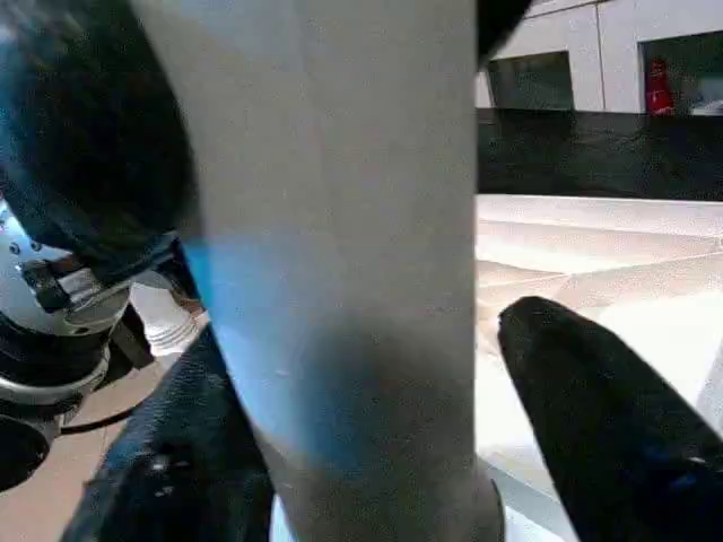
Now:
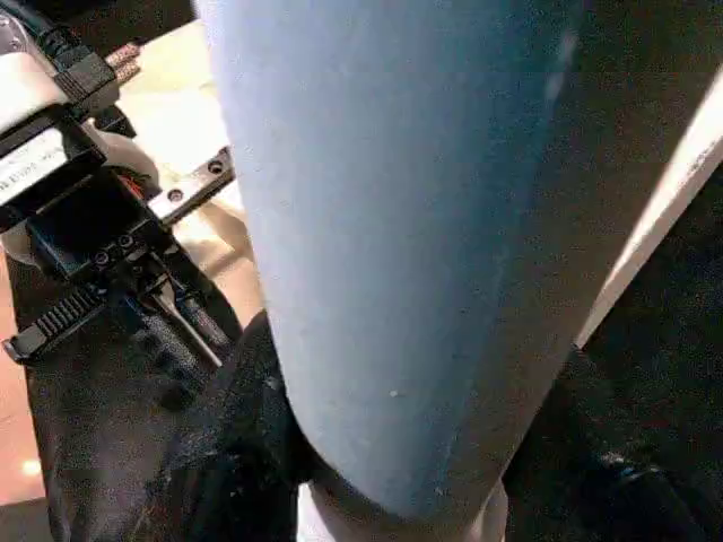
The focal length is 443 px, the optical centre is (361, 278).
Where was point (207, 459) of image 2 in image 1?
on the gripper
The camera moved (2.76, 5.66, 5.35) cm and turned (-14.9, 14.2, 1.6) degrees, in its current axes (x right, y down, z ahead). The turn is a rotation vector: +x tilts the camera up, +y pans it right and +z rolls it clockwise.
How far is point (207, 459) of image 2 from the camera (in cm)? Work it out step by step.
Same point in image 1: it moves with the camera, so can't triangulate
Depth by eye ≈ 6.1 cm
